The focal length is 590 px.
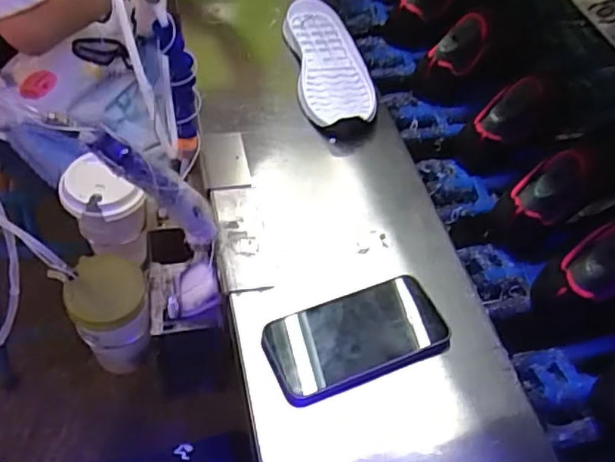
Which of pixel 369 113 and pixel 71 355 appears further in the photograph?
pixel 71 355

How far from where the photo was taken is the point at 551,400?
559 mm

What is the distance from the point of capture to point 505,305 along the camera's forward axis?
63.5cm

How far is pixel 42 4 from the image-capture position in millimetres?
544

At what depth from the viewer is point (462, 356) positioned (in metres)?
0.544

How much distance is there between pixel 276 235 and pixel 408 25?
0.531 metres

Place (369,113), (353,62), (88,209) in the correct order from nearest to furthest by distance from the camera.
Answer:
(88,209) → (369,113) → (353,62)

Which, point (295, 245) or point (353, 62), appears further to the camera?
point (353, 62)

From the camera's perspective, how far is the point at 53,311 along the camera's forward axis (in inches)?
49.82

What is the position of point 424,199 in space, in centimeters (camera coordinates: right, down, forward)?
(13.7, -3.6, 68.4)

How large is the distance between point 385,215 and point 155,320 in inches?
10.61

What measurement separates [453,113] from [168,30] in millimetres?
439

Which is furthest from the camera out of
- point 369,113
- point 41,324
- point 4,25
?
point 41,324

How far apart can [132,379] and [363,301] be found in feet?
2.898

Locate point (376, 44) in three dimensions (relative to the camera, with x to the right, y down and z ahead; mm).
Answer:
(113, -303, 961)

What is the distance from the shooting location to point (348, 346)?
526 millimetres

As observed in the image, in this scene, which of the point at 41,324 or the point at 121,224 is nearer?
the point at 121,224

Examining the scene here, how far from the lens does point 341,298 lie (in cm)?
56.1

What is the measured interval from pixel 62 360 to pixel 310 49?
0.865 metres

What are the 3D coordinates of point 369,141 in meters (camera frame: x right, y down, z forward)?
(0.080, -0.114, 0.751)

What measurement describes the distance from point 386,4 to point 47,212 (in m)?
0.668

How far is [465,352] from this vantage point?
1.789 feet

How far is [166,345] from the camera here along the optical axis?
616mm
